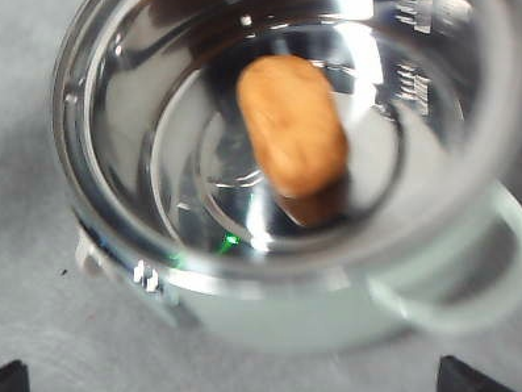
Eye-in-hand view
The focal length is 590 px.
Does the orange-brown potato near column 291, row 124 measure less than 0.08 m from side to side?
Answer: Yes.
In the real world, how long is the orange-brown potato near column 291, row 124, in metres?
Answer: 0.084 m.
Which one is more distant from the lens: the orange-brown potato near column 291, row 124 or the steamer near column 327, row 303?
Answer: The orange-brown potato.
